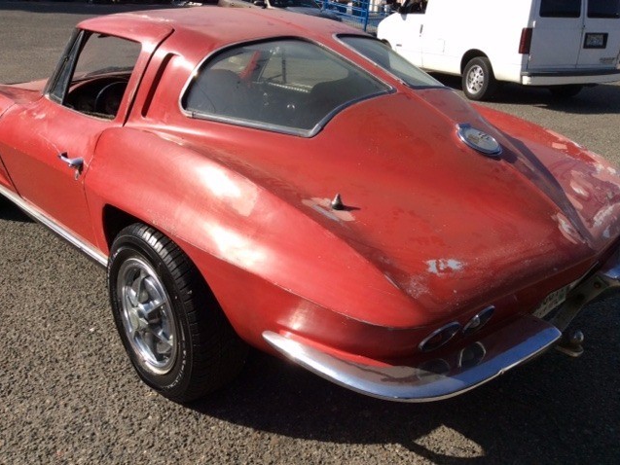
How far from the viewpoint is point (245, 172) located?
2301 millimetres

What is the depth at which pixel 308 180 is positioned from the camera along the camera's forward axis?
234 centimetres

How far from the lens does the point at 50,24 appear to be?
16.5 meters

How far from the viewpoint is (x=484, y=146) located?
2.67 metres

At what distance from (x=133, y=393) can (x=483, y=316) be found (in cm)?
155

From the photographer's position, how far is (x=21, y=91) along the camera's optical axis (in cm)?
393

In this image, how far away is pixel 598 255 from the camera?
2.40 metres

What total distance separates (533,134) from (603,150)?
3.87 m

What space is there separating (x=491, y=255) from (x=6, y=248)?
3.20 m

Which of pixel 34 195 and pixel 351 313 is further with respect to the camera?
pixel 34 195

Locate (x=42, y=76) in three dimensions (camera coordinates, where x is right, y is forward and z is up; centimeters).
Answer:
(-418, 967, 244)

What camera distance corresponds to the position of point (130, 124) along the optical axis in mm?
2818

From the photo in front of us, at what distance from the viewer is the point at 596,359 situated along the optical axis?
302cm

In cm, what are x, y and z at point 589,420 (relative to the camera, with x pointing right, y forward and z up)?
(117, 260, -79)

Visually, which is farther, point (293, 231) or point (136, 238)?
point (136, 238)

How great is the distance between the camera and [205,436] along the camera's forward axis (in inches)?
97.8

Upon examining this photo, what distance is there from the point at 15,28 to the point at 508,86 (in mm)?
11811

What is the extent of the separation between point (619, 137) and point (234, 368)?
6471 mm

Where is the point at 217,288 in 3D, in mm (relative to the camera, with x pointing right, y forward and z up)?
(-333, 2228, -201)

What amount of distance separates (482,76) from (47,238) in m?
7.09

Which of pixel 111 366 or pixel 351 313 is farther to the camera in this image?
pixel 111 366

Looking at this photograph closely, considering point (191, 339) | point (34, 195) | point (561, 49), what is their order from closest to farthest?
point (191, 339) < point (34, 195) < point (561, 49)

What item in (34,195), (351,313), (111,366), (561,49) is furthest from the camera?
(561,49)
